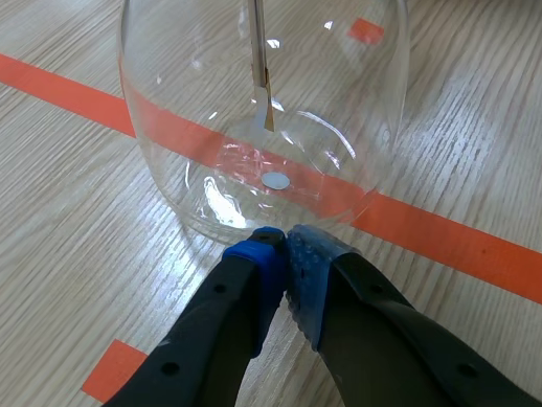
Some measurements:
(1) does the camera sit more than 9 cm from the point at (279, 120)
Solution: yes
